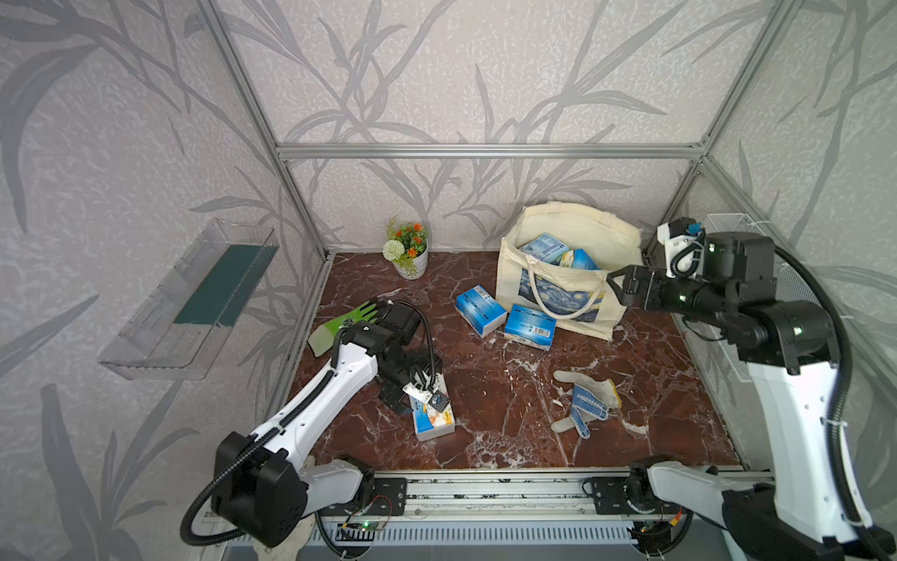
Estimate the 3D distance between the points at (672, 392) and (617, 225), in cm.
46.5
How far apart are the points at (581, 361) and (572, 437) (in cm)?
21.4
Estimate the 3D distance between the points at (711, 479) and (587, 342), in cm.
49.4
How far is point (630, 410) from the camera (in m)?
0.878
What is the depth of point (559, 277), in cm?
83.7
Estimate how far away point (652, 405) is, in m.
0.887
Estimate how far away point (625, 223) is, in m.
0.906
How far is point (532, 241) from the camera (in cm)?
100.4
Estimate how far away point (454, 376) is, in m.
0.935
